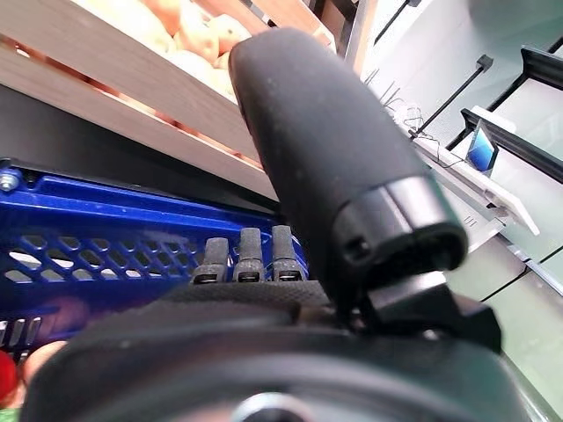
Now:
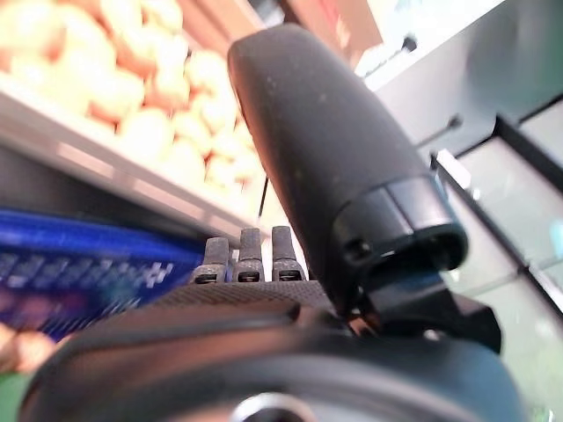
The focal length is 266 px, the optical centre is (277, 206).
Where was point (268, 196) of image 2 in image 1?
hidden
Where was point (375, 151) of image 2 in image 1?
on the gripper
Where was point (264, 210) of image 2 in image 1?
hidden
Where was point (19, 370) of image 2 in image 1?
hidden
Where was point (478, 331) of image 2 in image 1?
on the gripper
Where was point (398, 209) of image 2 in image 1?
moved
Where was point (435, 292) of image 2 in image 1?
on the gripper
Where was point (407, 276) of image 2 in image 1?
on the gripper
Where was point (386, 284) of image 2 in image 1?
on the gripper
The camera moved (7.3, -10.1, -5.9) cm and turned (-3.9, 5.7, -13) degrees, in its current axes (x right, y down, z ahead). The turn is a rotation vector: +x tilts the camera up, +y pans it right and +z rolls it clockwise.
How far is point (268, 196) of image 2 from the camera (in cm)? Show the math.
In image 1: hidden, so can't triangulate
Depth by eye ≈ 48.3 cm
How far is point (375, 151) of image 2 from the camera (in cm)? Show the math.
In image 1: it moves with the camera, so can't triangulate
Depth by eye ≈ 6.0 cm
